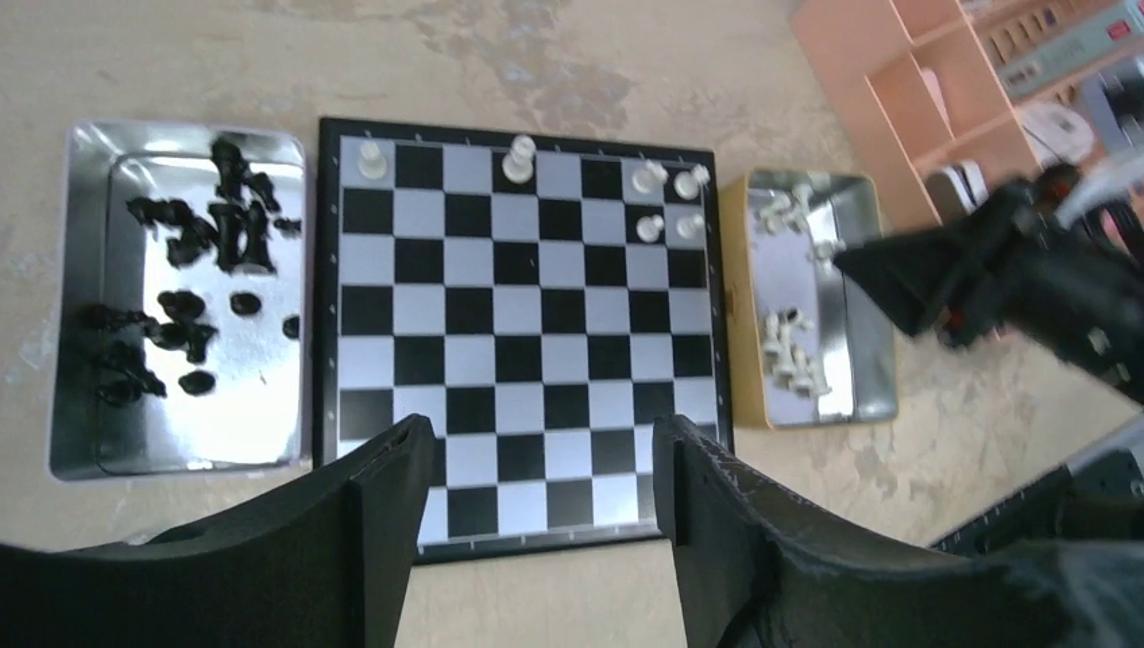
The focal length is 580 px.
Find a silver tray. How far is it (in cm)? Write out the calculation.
Location: (232, 428)
Edges: (176, 471), (187, 124)
Apparent span = √((187 - 176)² + (471 - 124)²) = 347 px
Physical span ≈ 20.0 cm
Distance from the camera = focal length × physical span / apparent span = 580 × 20.0 / 347 = 33.4 cm
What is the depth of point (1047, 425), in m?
0.527
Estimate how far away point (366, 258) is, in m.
0.364
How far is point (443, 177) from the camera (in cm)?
38.3
